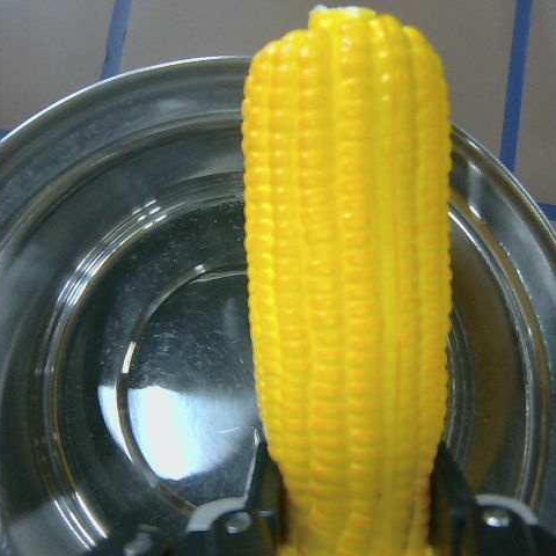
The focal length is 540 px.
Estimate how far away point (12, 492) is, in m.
0.20
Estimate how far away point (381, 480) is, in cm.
13.5
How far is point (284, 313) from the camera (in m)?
0.13
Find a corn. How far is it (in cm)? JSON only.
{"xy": [345, 147], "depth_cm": 12.0}
